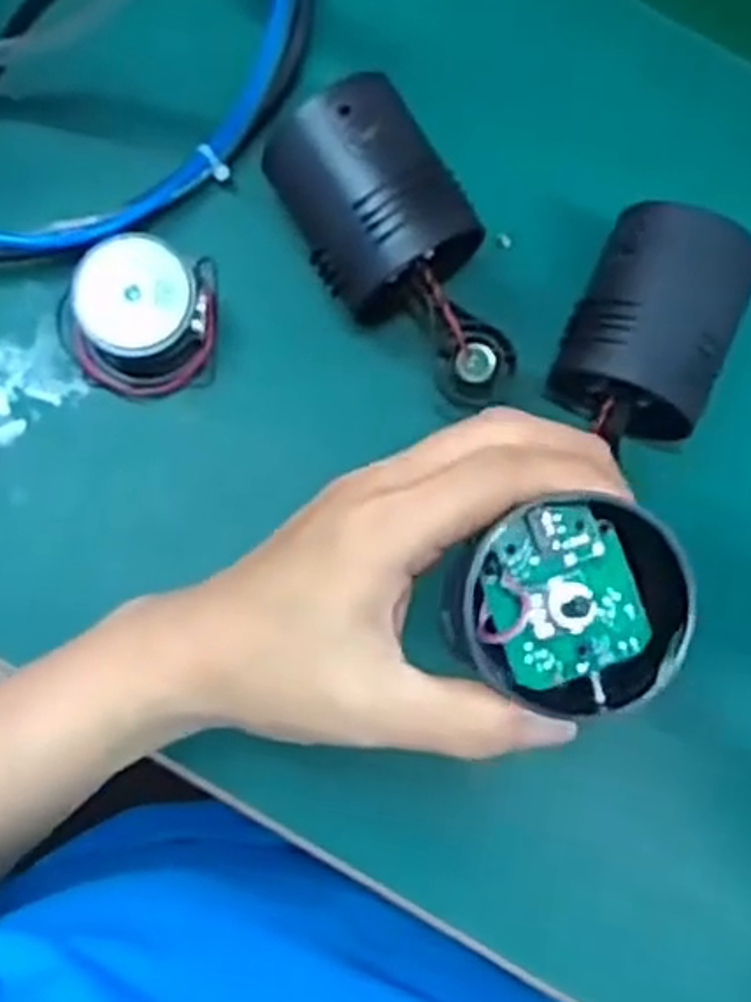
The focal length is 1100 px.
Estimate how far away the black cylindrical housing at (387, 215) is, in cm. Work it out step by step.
Edge pixels: (319, 91), (445, 281)
Physical size ≈ 8.2 cm
Size in pixels = √((445 - 319)² + (281 - 91)²) = 228 px
Distance from the camera = focal length × physical size / size in pixels = 1100 × 8.2 / 228 = 39.6 cm
